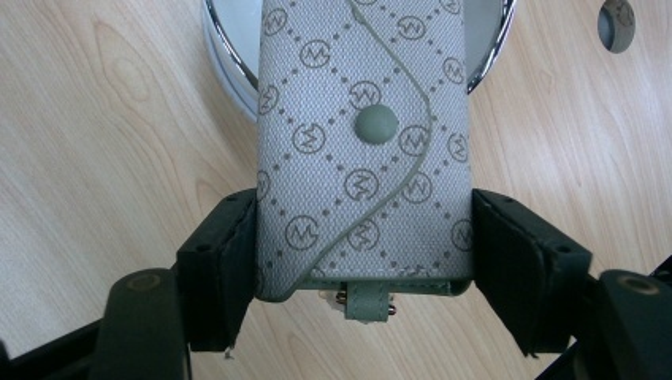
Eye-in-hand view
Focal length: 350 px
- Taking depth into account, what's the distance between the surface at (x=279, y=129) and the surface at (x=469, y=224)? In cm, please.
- Estimated: 5.4 cm.
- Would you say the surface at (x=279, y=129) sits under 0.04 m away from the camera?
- Nope.
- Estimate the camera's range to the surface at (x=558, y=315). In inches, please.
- Around 2.7 in.
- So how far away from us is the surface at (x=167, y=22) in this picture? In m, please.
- 0.192 m from the camera.
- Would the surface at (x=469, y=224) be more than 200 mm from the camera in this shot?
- Nope.
